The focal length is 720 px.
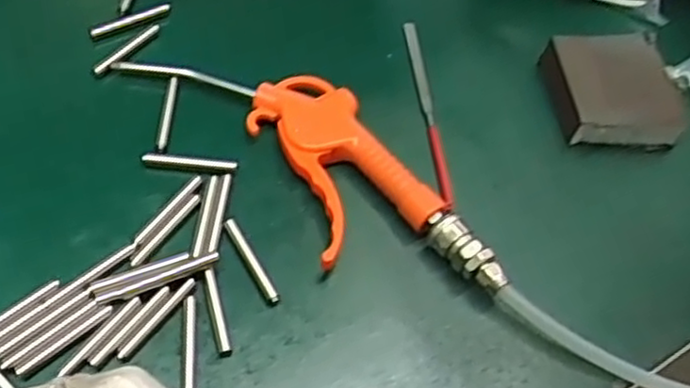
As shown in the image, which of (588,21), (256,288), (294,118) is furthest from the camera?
(588,21)

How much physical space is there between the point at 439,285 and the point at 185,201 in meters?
0.16

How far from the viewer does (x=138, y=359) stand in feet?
1.23

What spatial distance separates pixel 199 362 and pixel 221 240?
7.7 cm

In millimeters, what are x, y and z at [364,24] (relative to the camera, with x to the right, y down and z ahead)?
(15, -140, 615)

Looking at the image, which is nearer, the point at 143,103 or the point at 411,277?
the point at 411,277

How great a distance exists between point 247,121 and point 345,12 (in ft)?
0.64

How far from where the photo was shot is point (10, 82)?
0.47 metres

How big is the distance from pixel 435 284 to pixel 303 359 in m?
0.09

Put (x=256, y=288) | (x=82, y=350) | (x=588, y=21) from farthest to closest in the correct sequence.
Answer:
(x=588, y=21)
(x=256, y=288)
(x=82, y=350)

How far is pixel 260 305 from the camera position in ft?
1.31

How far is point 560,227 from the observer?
496 millimetres

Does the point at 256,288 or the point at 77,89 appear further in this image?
the point at 77,89

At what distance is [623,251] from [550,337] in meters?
0.10

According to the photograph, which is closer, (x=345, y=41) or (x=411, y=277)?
(x=411, y=277)

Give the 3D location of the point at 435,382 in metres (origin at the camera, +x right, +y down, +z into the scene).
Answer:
(0.048, 0.102, 0.388)

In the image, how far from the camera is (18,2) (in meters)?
0.51

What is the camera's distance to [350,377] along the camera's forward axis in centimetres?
38.0

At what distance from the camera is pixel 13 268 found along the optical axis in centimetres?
40.0

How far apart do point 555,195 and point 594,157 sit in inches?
1.34

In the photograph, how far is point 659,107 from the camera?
1.603ft

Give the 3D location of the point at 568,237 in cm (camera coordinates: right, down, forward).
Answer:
(14.7, 3.0, 49.3)

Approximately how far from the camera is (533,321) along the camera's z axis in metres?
0.40
